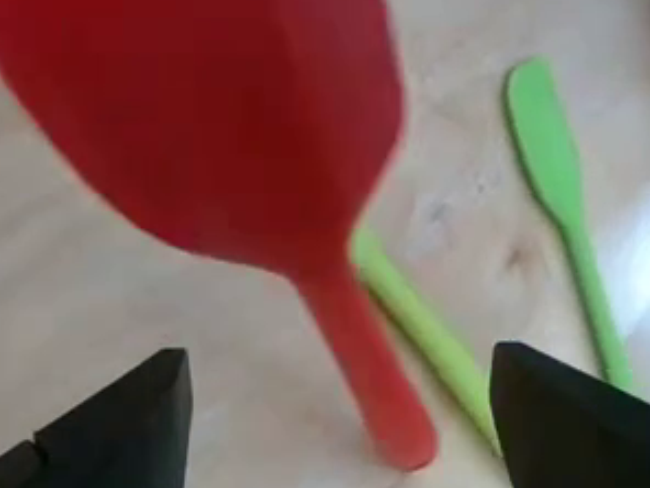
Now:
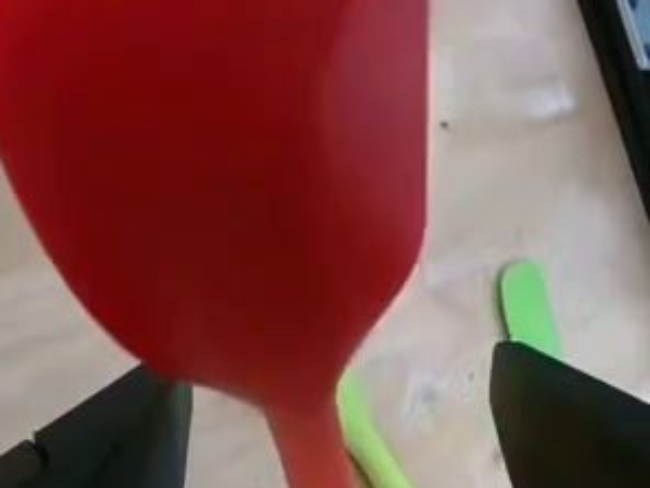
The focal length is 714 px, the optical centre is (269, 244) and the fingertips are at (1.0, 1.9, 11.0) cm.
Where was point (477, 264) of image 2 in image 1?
[481, 72]
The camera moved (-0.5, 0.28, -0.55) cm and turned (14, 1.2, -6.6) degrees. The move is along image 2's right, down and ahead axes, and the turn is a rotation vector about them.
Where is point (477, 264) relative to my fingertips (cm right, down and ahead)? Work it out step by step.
Match in image 1: (481, 72)
Lens distortion: small
Corrected for the turn = (481, 72) rotated by (-14, -1.2, 6.6) degrees = (468, 273)
Disparity in x = 468 - 477 = -9 px, too small to triangulate
Depth by eye ≈ 28.4 cm
Right of the camera = (x - centre x) × depth / focal length = (477 - 269) × 28.4 / 714 = 8.3 cm
Down from the camera = (y - centre y) × depth / focal length = (264 - 244) × 28.4 / 714 = 0.8 cm
Offset = (right, down, depth) - fingertips = (8.3, 0.8, 28.4) - (1.0, 1.9, 11.0) = (7.3, -1.1, 17.4) cm
Between the fingers? no
